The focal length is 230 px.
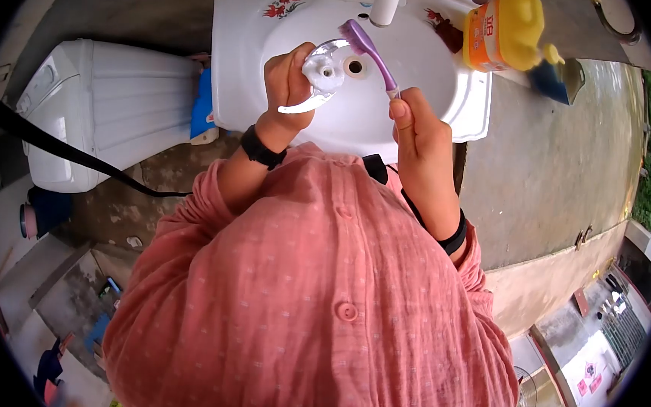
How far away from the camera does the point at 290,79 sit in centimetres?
17.6

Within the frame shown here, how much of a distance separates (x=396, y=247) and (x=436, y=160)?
0.277ft

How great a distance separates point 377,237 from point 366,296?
0.188 ft

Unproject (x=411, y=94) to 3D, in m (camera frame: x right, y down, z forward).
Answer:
(0.076, -0.094, 0.178)

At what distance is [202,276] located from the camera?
161 millimetres

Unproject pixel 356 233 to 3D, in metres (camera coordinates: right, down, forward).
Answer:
(0.027, 0.026, 0.199)

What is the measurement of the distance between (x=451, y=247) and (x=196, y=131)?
37.69 inches

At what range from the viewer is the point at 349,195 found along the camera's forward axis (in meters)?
0.245

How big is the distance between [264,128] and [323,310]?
7.64 inches

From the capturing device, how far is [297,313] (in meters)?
0.154

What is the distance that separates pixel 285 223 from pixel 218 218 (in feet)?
0.407

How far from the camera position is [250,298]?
14.8 cm

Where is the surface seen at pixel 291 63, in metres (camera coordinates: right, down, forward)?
(-0.029, -0.118, 0.170)

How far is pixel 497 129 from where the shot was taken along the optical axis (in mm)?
1008

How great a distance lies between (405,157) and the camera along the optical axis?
197 mm

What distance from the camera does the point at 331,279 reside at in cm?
17.3

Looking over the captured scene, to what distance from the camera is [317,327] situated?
0.149 meters
